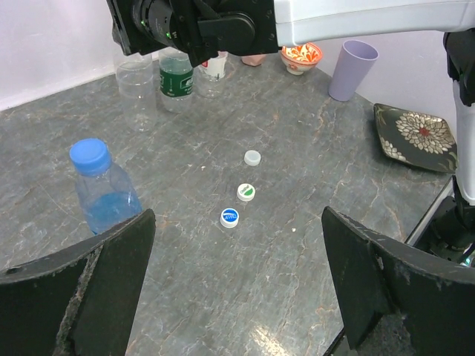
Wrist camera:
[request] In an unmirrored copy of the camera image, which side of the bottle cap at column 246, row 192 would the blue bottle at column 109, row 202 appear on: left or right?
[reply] Left
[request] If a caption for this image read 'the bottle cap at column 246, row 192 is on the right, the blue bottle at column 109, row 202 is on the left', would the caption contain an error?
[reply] No
